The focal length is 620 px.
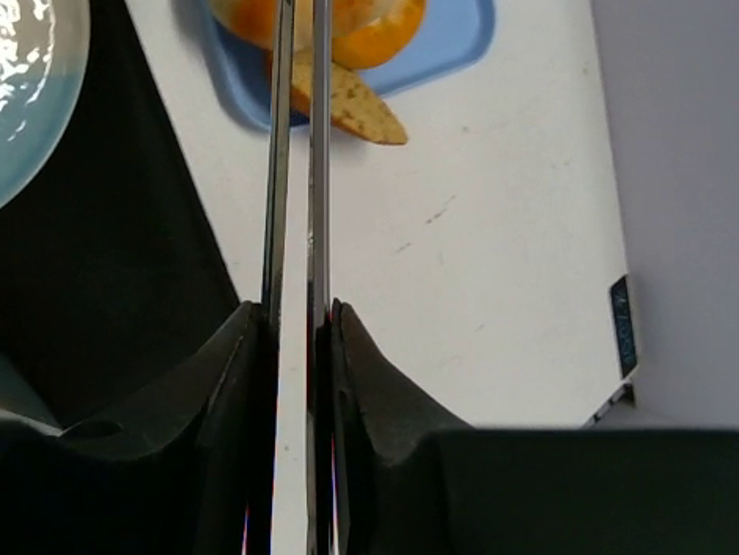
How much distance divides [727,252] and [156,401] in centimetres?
58.2

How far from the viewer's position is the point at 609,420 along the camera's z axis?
680 millimetres

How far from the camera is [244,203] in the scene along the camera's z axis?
0.35 meters

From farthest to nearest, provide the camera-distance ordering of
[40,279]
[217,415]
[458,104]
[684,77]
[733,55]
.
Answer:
[684,77] → [733,55] → [458,104] → [40,279] → [217,415]

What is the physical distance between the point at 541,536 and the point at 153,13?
0.33 meters

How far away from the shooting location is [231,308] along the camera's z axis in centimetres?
33.5

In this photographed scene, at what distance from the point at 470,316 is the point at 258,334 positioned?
386 mm

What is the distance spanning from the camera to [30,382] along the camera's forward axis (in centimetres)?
27.8

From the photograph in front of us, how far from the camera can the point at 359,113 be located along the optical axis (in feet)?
1.12

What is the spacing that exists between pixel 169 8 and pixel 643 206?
1.528 ft

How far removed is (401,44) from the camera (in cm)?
35.5

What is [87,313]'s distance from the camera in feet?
0.95

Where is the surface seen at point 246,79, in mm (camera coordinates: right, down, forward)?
(-69, -110, 334)

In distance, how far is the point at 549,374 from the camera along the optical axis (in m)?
0.57

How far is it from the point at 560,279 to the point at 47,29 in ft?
1.47

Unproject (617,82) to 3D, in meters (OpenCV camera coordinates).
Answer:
(0.217, -0.172, 0.549)

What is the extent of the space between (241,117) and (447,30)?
17.2 centimetres

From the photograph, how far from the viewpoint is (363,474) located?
1.31 inches

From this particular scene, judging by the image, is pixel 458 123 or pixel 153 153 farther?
pixel 458 123

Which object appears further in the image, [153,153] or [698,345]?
[698,345]

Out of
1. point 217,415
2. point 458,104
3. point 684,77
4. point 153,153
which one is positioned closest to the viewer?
point 217,415

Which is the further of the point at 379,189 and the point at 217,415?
the point at 379,189

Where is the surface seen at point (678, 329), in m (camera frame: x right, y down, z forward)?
(0.302, 0.050, 0.628)
